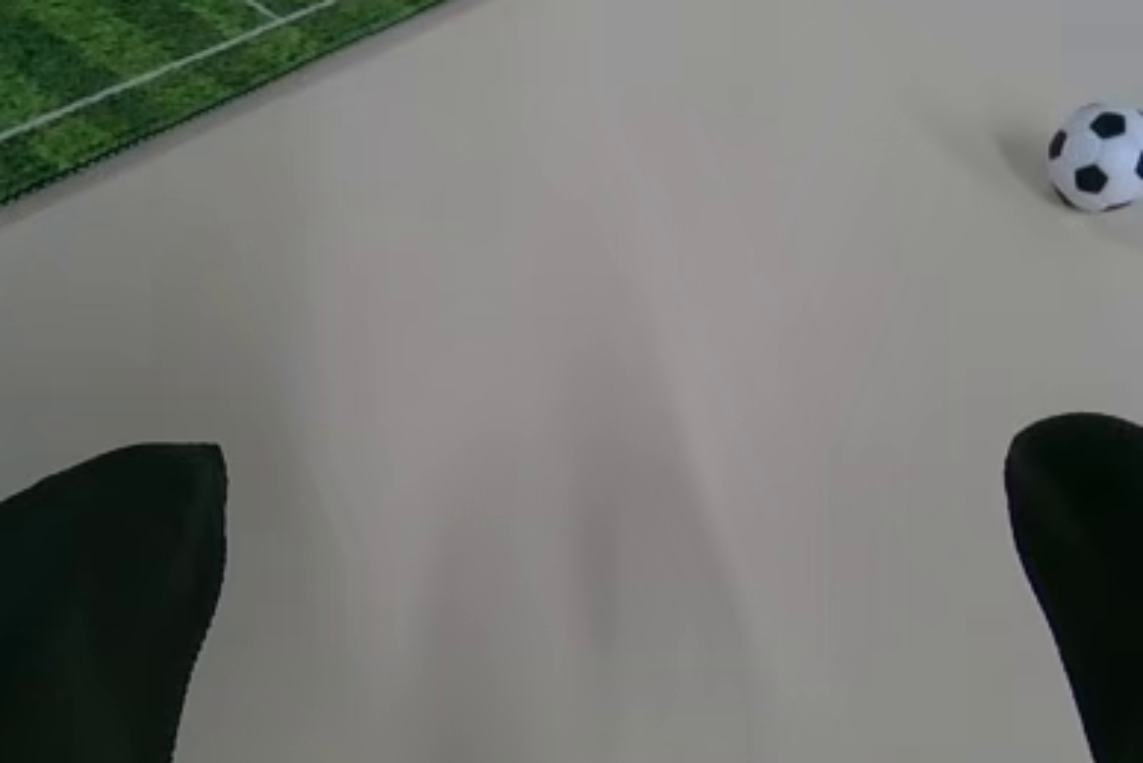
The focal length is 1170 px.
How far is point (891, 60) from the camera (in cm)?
28.4
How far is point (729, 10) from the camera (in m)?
0.29
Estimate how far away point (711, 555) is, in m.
0.17
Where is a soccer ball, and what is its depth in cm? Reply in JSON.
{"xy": [1103, 160], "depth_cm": 25.0}
